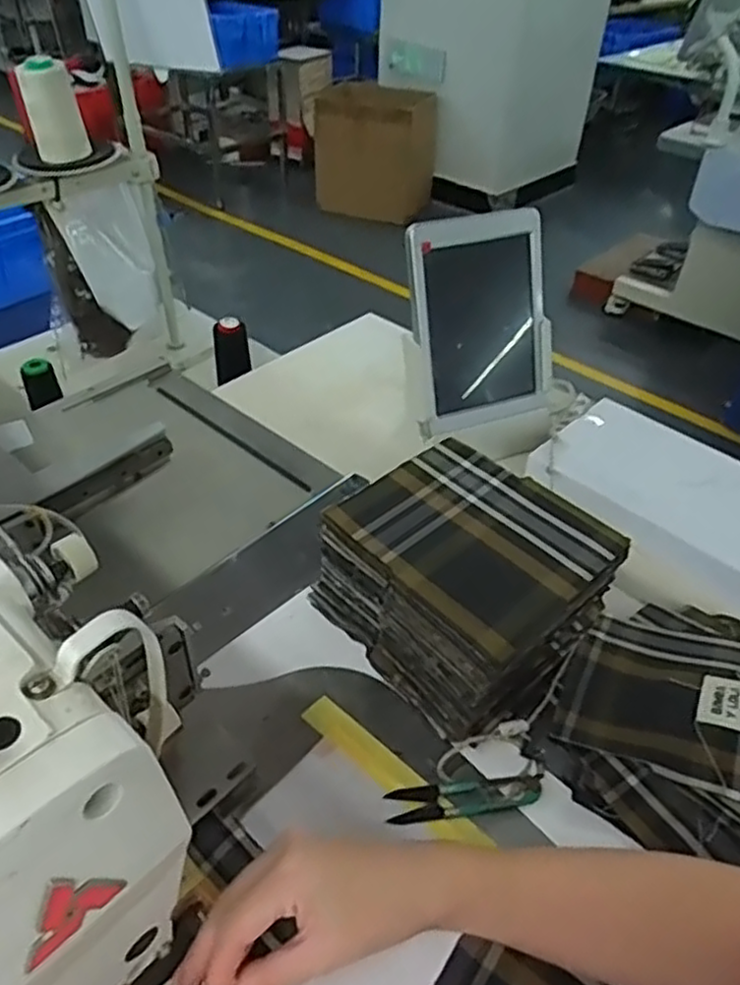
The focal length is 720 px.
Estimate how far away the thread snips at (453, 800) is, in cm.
49.1
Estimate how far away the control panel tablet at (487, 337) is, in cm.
73.7
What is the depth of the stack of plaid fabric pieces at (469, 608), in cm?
55.1
